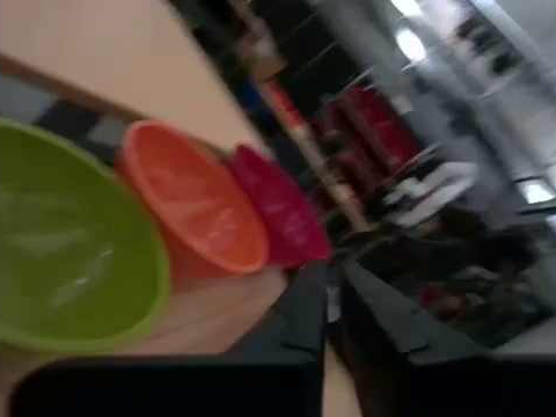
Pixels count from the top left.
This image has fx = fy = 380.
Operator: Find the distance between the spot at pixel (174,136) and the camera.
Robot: 0.499 m
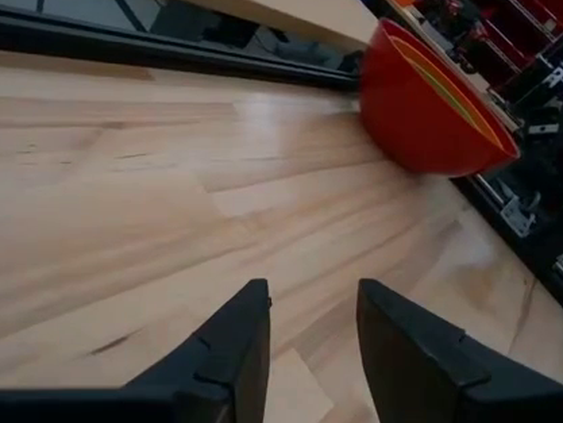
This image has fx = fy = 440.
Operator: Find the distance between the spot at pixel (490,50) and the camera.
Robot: 3.490 m
